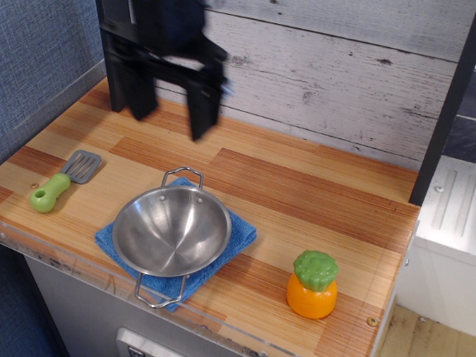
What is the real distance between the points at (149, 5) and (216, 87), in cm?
6.7
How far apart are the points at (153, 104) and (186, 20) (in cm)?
8.5
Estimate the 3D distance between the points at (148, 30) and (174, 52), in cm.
2.2
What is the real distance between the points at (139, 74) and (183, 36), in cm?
5.4
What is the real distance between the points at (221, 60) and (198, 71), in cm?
2.1
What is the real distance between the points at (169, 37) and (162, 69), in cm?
3.1
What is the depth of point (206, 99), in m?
0.341
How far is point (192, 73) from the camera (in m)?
0.347
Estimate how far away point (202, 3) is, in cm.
34.6
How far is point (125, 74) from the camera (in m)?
0.367
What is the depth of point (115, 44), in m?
0.371
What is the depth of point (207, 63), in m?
0.341
